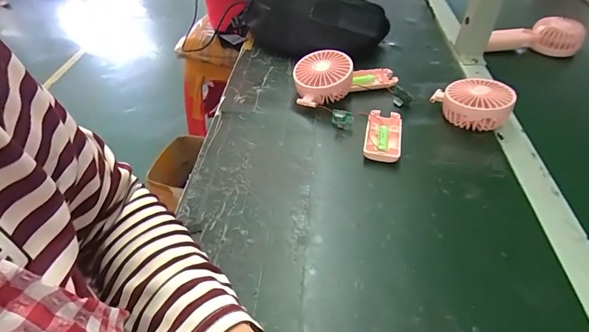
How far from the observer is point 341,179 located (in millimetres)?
424

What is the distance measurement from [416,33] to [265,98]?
0.389m

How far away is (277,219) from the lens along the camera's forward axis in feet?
1.263

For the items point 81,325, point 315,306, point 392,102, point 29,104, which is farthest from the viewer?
point 392,102

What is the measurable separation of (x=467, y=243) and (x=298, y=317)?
0.187 metres

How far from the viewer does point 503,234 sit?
0.361 metres

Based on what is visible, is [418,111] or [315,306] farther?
[418,111]

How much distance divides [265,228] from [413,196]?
0.173 m

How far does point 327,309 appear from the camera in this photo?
31.4cm

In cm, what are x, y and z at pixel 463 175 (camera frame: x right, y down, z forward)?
(20.6, 1.1, 42.5)

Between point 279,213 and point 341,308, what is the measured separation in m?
0.123

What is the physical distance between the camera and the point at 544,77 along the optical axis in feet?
2.173

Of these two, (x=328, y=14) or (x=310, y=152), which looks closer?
(x=310, y=152)

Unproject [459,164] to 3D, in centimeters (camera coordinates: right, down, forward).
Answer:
(20.8, -0.2, 44.1)

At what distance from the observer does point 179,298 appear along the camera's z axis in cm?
24.3

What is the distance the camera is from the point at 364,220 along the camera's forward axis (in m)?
0.378

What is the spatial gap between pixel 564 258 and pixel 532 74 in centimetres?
45.8

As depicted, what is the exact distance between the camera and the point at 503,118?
1.570 feet

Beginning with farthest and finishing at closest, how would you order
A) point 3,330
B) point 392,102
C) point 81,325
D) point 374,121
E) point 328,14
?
point 328,14 → point 392,102 → point 374,121 → point 81,325 → point 3,330

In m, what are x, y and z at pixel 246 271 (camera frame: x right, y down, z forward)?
(-0.046, 0.103, 0.339)

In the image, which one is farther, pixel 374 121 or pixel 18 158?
pixel 374 121

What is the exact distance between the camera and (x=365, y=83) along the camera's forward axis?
55.8 cm

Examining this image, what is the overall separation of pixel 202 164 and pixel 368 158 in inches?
8.35
